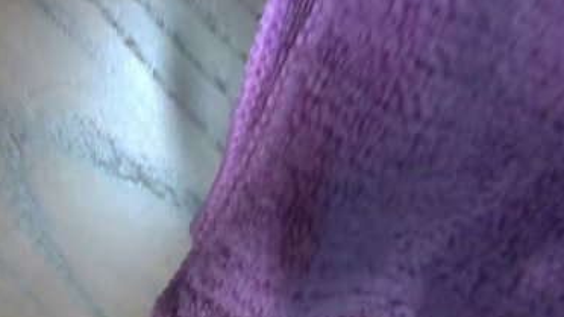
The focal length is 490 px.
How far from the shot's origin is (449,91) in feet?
0.29

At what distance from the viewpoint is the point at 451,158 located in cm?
9.0

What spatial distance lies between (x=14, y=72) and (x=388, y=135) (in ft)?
0.31

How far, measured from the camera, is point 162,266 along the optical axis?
0.13 metres

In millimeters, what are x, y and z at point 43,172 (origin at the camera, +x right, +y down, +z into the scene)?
(-67, 4, 129)

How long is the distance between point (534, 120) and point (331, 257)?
0.136 ft

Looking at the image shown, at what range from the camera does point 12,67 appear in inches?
4.70

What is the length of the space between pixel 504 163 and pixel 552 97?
0.01m

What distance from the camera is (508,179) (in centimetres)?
9.4

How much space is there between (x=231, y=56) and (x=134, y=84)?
25mm

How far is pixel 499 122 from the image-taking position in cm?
9.0

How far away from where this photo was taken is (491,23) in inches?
3.38

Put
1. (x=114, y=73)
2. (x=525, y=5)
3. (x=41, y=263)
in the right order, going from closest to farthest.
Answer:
(x=525, y=5), (x=114, y=73), (x=41, y=263)

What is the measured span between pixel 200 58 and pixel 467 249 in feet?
0.22

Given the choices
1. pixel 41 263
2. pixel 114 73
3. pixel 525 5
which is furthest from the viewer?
pixel 41 263

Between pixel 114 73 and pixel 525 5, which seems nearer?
pixel 525 5

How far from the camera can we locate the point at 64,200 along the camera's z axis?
0.13m

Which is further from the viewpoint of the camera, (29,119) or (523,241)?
(29,119)

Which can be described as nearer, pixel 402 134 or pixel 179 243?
pixel 402 134

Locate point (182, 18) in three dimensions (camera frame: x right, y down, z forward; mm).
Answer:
(-22, -31, 108)

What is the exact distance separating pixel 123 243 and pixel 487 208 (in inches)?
3.57

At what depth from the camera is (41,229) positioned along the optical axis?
137 millimetres

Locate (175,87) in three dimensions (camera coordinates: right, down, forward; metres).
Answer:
(-0.025, -0.017, 0.114)
